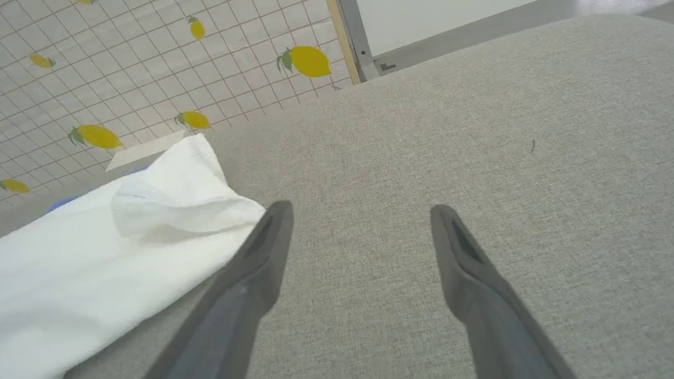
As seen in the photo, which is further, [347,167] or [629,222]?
[347,167]

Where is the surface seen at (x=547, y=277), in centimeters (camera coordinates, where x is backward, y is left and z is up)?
(-16.6, -10.3, -4.3)

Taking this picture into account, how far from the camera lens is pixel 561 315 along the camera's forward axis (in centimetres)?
15.4

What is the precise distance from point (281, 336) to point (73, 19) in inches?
32.59

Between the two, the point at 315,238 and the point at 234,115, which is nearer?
the point at 315,238

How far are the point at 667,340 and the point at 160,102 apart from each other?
3.064 feet

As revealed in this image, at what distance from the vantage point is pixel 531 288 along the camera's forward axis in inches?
6.48

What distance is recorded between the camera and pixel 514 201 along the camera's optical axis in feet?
0.656

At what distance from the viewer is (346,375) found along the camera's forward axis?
6.47 inches

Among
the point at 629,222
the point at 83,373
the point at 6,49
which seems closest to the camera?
the point at 629,222

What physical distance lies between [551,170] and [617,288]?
0.260 feet

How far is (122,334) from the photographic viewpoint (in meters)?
0.217

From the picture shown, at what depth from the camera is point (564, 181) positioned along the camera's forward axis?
20.0 cm

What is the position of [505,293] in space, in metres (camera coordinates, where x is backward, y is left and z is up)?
(-0.075, -0.037, -0.023)

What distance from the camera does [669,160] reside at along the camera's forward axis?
0.191 m

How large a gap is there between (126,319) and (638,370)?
0.263 m

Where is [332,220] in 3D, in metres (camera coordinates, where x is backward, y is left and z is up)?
(-0.230, 0.003, -0.021)

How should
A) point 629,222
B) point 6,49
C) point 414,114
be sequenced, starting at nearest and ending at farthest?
point 629,222 < point 414,114 < point 6,49

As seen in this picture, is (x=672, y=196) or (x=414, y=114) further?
(x=414, y=114)

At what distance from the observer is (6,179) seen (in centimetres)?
94.8

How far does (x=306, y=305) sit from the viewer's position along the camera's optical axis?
7.62 inches

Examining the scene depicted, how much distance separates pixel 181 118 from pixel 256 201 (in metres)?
0.707

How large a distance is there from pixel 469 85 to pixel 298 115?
6.59 inches
